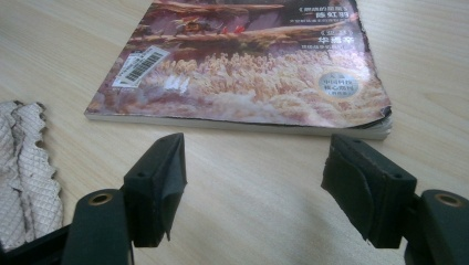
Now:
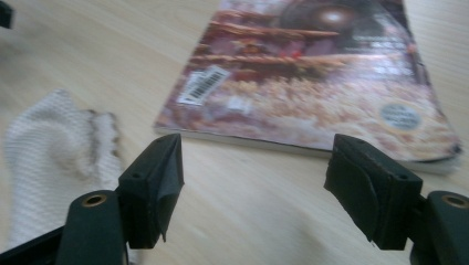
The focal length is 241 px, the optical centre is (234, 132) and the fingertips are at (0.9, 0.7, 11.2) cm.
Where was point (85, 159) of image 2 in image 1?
[5, 153]
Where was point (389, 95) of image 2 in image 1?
[330, 64]
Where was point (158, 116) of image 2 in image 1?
[91, 102]
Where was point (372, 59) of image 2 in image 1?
[315, 29]
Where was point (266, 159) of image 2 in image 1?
[202, 138]
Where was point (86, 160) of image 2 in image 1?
[6, 154]
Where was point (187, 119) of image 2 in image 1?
[121, 103]
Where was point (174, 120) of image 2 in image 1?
[106, 105]
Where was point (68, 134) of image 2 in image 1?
out of view
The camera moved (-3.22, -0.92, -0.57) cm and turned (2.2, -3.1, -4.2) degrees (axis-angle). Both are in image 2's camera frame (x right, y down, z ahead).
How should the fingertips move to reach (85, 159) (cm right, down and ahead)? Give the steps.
Same point in image 1: (5, 153)
Lens distortion: small
Without the rotation = (5, 153) rotated by (-2.2, 3.1, 4.2) degrees = (27, 145)
Parallax in x = 27 - 85 = -58 px
Pixels from centre = 27 - 234 = -207 px
Depth = (focal length * move right - pixels from centre * move ahead) / parallax = (241 * (-3.22) - (-207) * (-0.57)) / (-58) = (-776.02 - 117.99) / (-58) = -894.01 / (-58) = 15.4 cm
Right of the camera = (x - centre x) * depth / focal length = (85 - 234) * 15.4 / 241 = -9.5 cm
Down from the camera = (y - centre y) * depth / focal length = (159 - 132) * 15.4 / 241 = 1.7 cm
From the fingertips = (right, down, depth) - fingertips = (-9.5, 1.7, 15.4) - (0.9, 0.7, 11.2) = (-10.4, 1.0, 4.2) cm
Would the fingertips close on that exact spot? no
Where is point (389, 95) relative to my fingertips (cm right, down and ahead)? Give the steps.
Same point in image 1: (330, 64)
Lens distortion: small
Without the rotation = (330, 64) rotated by (-2.2, 3.1, 4.2) degrees = (349, 80)
Parallax in x = 349 - 389 = -40 px
Pixels from centre = 349 - 234 = 115 px
Depth = (focal length * move right - pixels from centre * move ahead) / parallax = (241 * (-3.22) - 115 * (-0.57)) / (-40) = (-776.02 - (-65.55)) / (-40) = -710.47 / (-40) = 17.8 cm
Right of the camera ≈ 11.6 cm
Down from the camera ≈ -2.8 cm
From the fingertips = (right, down, depth) - fingertips = (11.6, -2.8, 17.8) - (0.9, 0.7, 11.2) = (10.7, -3.5, 6.6) cm
Would the fingertips close on that exact spot? no
